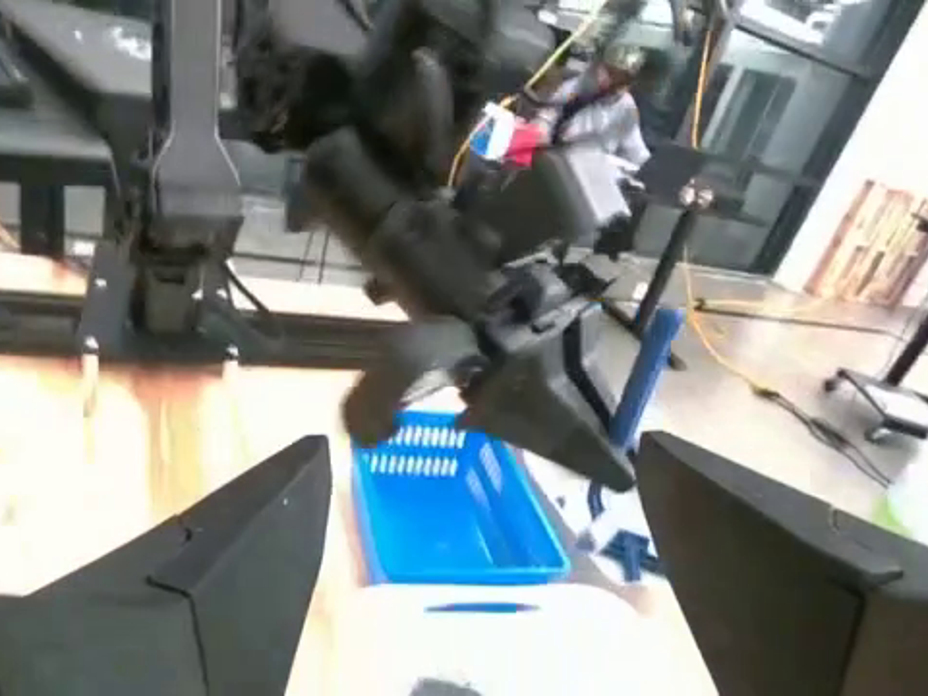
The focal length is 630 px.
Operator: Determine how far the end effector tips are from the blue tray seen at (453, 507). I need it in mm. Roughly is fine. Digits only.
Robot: 368
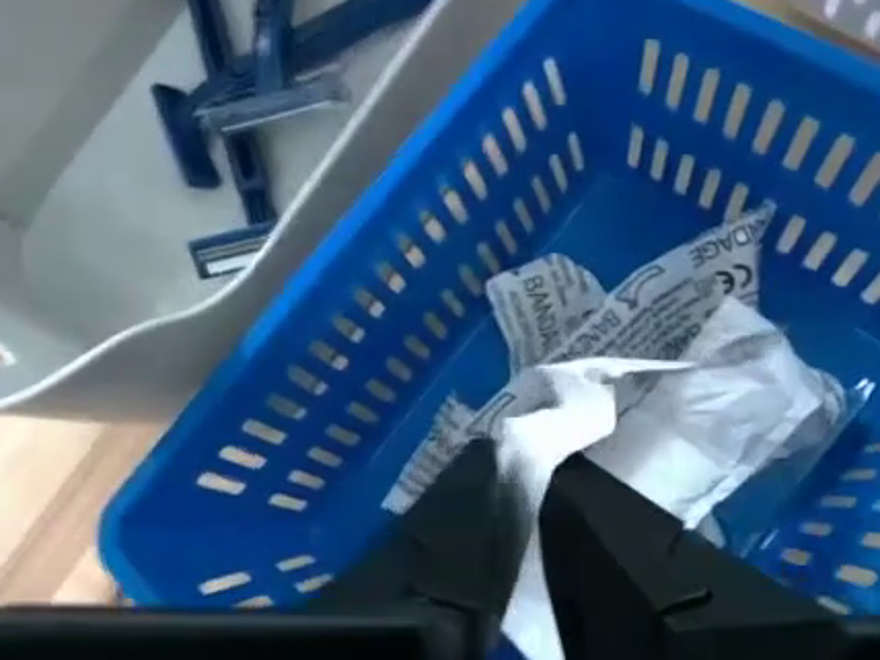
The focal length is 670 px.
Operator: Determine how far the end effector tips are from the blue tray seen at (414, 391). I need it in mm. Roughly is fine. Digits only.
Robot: 67
